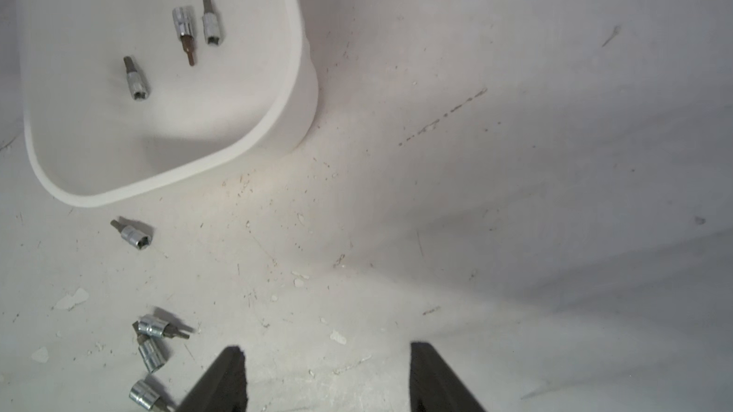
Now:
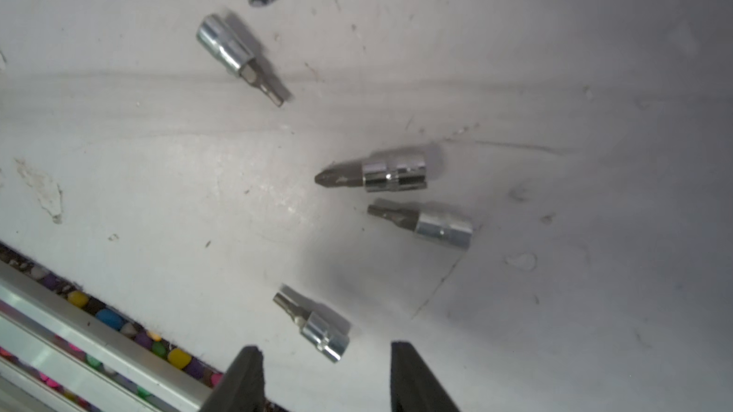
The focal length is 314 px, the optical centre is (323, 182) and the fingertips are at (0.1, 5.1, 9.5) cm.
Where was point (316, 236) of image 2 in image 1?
out of view
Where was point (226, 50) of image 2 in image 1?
[143, 400]
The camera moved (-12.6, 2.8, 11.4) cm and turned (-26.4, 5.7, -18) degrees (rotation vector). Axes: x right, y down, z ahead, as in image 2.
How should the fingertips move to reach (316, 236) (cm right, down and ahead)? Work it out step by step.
In image 1: out of view, so can't triangulate
Estimated depth: about 12.2 cm
Right of the camera = (x - centre x) * depth / focal length = (316 - 323) * 12.2 / 314 = -0.3 cm
Down from the camera = (y - centre y) * depth / focal length = (236 - 182) * 12.2 / 314 = 2.1 cm
Offset = (right, down, depth) - fingertips = (-0.3, 2.1, 12.2) - (0.1, 5.1, 9.5) = (-0.4, -3.0, 2.7) cm
Between the fingers? no
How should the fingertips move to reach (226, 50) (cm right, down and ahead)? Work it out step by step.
In image 1: (143, 400)
Lens distortion: small
Without the rotation = (143, 400) rotated by (26.4, -5.7, 18) degrees = (96, 176)
Shift in x = 96 - 226 = -130 px
Pixels from centre = 96 - 323 = -227 px
Depth = (focal length * move right - pixels from centre * move ahead) / shift = (314 * (-12.6) - (-227) * 11.4) / (-130) = (-3956.4 - (-2587.8)) / (-130) = -1368.6 / (-130) = 10.5 cm
Right of the camera: about -3.3 cm
Down from the camera: about -4.1 cm
Offset = (right, down, depth) - fingertips = (-3.3, -4.1, 10.5) - (0.1, 5.1, 9.5) = (-3.4, -9.2, 1.0) cm
Between the fingers? no
